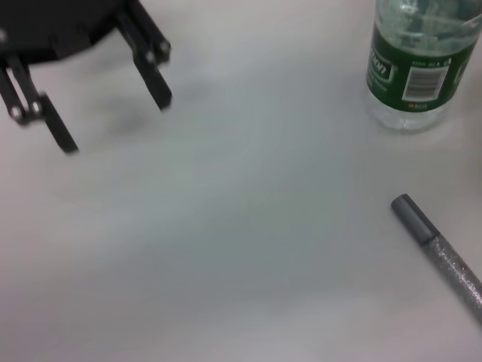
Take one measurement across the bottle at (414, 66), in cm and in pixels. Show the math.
Physical size ~ 5.8 cm
Endpoints: (367, 66), (466, 66)
Apparent size = 466 - 367 = 99 px
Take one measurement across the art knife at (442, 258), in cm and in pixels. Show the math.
Physical size ~ 1.5 cm
Endpoints: (434, 265), (454, 250)
Apparent size = sqrt((454 - 434)**2 + (265 - 250)**2) = 25 px
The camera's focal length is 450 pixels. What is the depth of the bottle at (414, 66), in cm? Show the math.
Distance = focal length * physical size / apparent size = 450 * 5.8 / 99 = 26.4 cm
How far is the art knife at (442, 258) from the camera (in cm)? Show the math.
Distance = focal length * physical size / apparent size = 450 * 1.5 / 25 = 27.0 cm
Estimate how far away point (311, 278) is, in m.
0.283
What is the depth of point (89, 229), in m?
0.317
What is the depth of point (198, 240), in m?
0.303
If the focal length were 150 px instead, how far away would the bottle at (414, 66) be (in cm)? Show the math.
Distance = focal length * physical size / apparent size = 150 * 5.8 / 99 = 8.8 cm
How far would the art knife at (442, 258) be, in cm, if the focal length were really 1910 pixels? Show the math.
Distance = focal length * physical size / apparent size = 1910 * 1.5 / 25 = 114.6 cm
